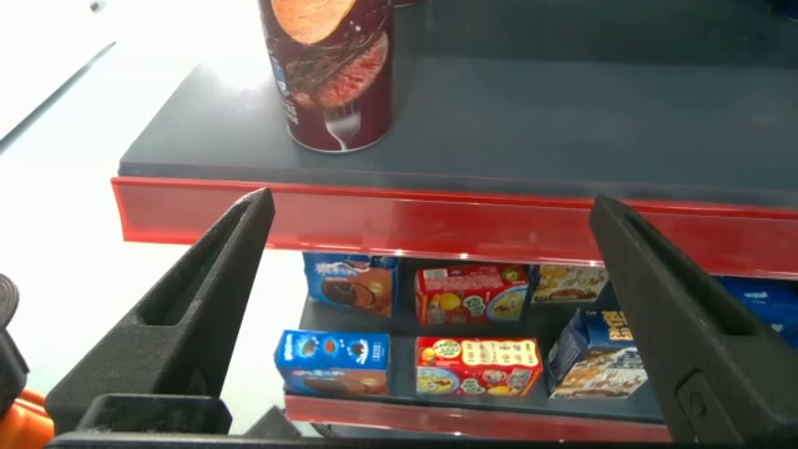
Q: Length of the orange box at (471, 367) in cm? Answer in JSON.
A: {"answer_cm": 14.6}
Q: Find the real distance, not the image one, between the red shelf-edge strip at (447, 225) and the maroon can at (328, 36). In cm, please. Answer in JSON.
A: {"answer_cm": 11.2}
